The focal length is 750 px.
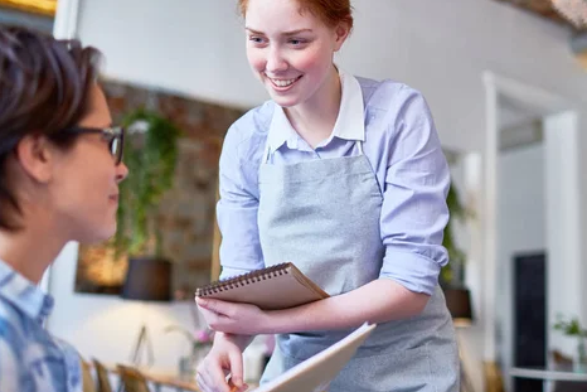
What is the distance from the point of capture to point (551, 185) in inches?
306

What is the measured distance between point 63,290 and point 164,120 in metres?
1.26

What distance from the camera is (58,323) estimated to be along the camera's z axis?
442 centimetres

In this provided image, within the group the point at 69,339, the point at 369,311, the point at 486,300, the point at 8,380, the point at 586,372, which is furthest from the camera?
the point at 486,300

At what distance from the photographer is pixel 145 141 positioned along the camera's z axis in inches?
192

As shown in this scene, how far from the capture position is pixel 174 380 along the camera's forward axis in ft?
13.0

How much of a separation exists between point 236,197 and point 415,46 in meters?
5.09

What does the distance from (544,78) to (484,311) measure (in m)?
2.51

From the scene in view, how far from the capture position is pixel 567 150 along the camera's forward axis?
762cm

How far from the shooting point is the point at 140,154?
4.85 metres

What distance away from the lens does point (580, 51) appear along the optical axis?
7.56m

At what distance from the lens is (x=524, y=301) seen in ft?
31.3

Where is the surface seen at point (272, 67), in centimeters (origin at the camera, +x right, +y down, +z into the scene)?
(-3, -20, 118)

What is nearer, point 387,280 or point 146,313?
point 387,280

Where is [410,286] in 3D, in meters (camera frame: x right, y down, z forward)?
(0.18, 0.14, 1.13)

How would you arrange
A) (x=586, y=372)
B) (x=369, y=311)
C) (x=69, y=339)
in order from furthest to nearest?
(x=586, y=372) > (x=69, y=339) > (x=369, y=311)

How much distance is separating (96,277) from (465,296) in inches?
111

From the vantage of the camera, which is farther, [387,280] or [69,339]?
[69,339]

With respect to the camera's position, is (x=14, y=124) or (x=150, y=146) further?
(x=150, y=146)

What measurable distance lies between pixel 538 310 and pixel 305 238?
8.80 metres

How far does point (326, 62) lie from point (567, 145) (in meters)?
6.96

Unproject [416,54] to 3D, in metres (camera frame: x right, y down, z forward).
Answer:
(1.01, -1.16, 6.18)

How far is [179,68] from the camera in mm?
5047
